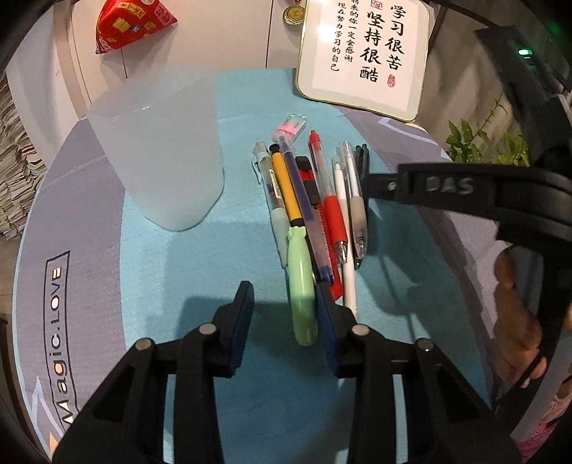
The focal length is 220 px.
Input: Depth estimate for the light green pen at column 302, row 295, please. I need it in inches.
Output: Roughly 4.5 in.
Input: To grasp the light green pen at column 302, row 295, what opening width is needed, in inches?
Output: The light green pen at column 302, row 295: about 0.5 in.
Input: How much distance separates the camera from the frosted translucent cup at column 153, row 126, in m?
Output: Approximately 0.072 m.
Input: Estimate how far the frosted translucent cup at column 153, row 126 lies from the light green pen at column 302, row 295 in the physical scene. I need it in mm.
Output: Looks like 110 mm.
